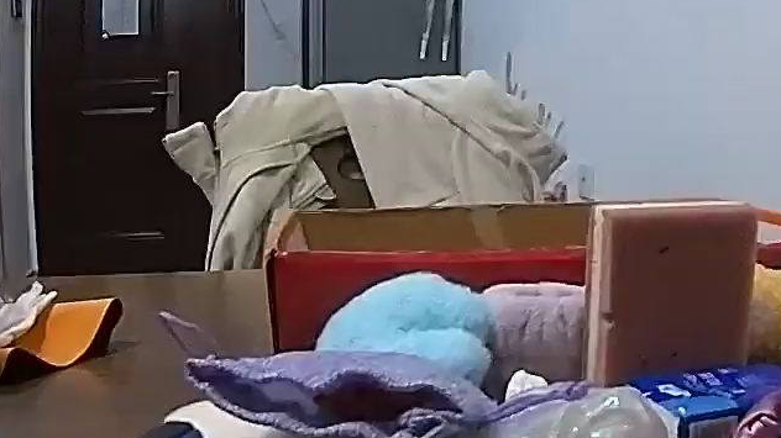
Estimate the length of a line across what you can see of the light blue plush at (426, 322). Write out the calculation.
Actual span ~ 7.0 cm
Endpoints: (345, 305), (490, 337)
Apparent span = sqrt((490 - 345)**2 + (337 - 305)**2) = 148 px
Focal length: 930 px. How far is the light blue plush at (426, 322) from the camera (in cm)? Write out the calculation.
Distance from the camera = focal length * actual span / apparent span = 930 * 7.0 / 148 = 44.0 cm
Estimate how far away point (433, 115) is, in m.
1.417
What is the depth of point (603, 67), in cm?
215.9
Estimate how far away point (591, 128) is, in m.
2.239
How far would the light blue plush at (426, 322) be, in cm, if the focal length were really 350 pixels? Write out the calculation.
Distance from the camera = focal length * actual span / apparent span = 350 * 7.0 / 148 = 16.6 cm
